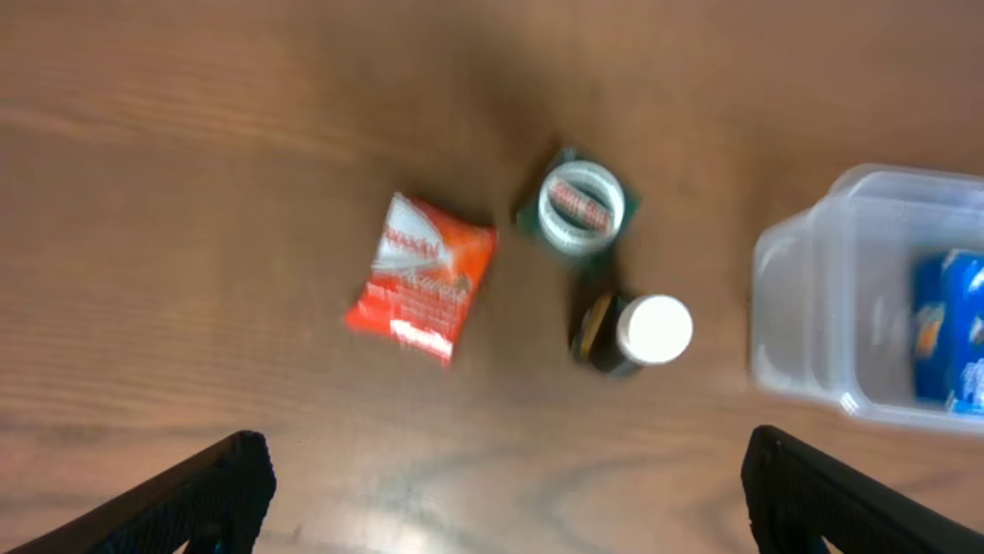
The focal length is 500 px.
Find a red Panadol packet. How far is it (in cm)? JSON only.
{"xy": [435, 251], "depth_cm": 30.3}
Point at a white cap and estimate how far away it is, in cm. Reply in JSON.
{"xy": [654, 331], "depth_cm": 23.1}
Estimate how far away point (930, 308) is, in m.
0.331
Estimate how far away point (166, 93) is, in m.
0.343
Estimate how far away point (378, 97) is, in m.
0.353
